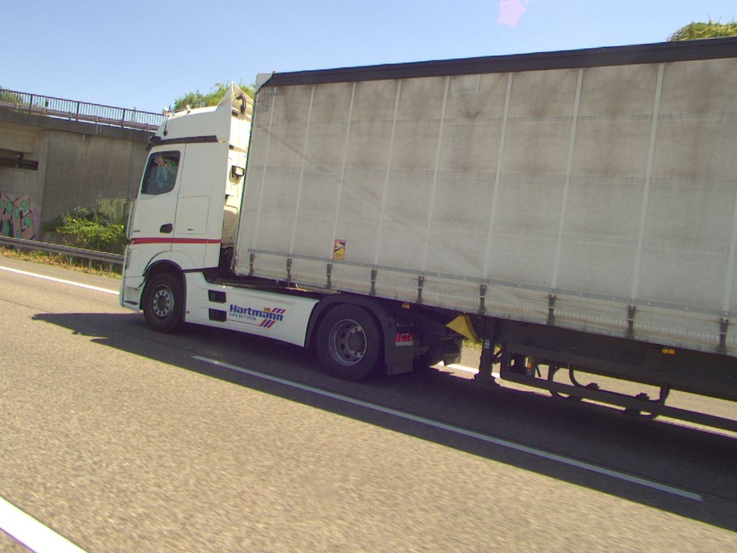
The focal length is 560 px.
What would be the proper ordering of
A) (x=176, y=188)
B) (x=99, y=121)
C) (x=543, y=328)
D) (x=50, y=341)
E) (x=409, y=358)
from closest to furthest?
(x=543, y=328) → (x=409, y=358) → (x=50, y=341) → (x=176, y=188) → (x=99, y=121)

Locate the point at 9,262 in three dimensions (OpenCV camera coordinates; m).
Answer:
(-13.68, -0.51, 21.22)

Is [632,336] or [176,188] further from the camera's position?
[176,188]

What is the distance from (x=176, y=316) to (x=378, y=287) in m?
4.14

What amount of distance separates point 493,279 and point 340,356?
234cm

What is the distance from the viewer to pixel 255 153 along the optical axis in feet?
27.5

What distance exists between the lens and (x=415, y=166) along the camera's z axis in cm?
694

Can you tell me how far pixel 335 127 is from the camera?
24.9 ft

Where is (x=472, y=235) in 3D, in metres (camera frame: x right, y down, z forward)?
(1.22, -0.46, 6.50)

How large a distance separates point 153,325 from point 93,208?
22.0m

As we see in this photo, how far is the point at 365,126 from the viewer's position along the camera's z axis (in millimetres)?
7374

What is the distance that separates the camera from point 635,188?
5.66 metres

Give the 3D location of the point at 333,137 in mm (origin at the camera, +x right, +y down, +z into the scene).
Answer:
(-479, -1844, 7634)

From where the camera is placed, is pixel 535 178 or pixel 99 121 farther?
pixel 99 121

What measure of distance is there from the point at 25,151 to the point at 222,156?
26.8 m

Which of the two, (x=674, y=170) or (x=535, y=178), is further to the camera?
(x=535, y=178)

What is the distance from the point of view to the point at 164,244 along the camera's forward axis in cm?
942

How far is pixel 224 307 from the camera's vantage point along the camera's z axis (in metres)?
8.43

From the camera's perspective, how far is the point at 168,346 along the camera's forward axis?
8.22 metres

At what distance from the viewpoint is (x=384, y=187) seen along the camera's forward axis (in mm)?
7158

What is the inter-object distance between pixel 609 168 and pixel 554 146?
2.10 ft

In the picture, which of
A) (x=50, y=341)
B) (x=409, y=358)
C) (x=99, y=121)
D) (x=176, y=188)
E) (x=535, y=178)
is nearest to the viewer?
(x=535, y=178)

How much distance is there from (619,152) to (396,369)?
11.7 feet
